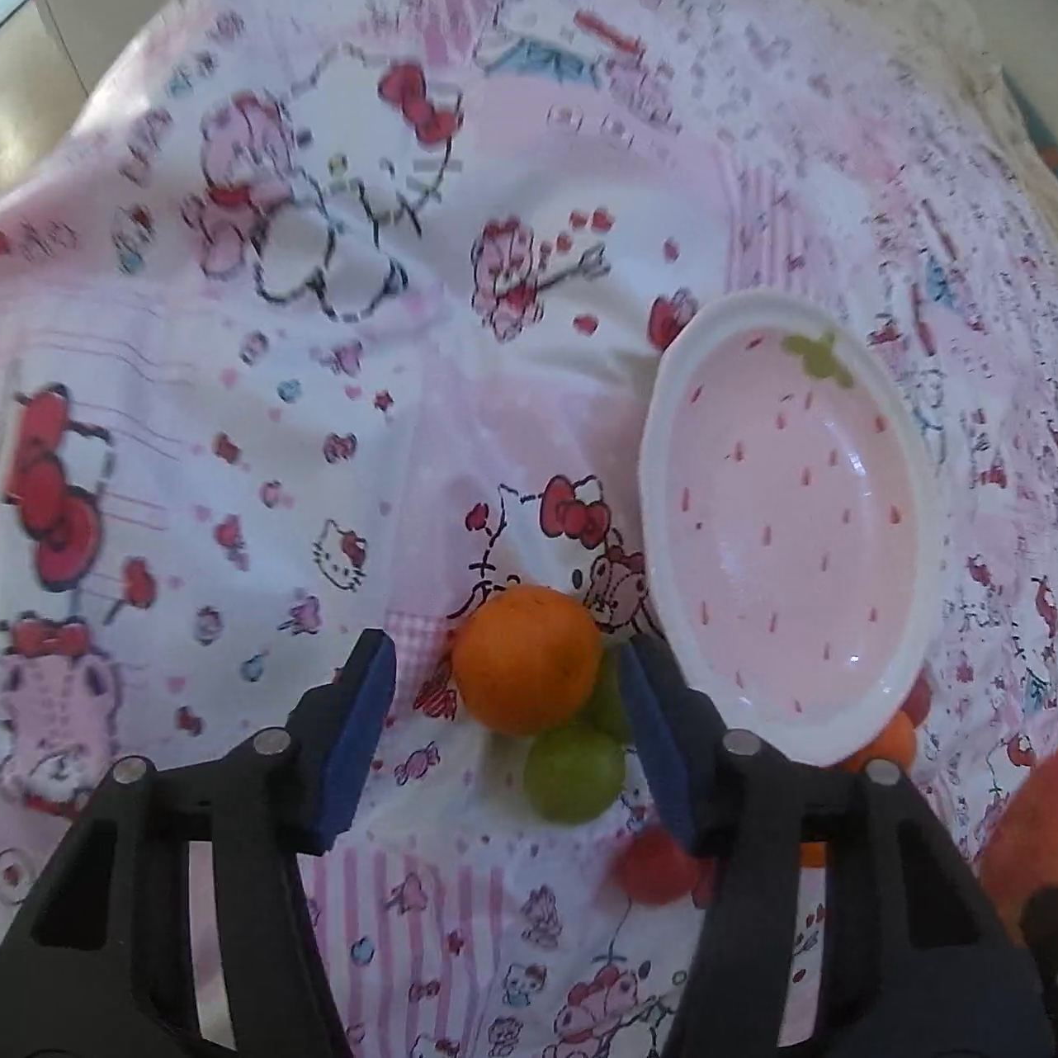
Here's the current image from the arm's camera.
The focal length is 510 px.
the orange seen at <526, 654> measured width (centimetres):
4
